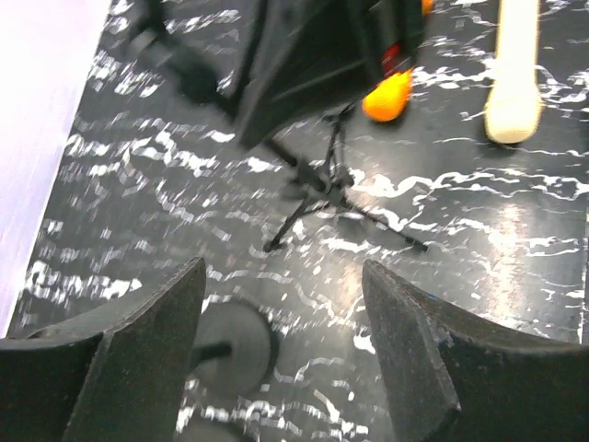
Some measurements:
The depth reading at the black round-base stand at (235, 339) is 41.2 cm.
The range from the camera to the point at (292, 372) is 39.8 cm.
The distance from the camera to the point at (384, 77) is 18.0 cm.
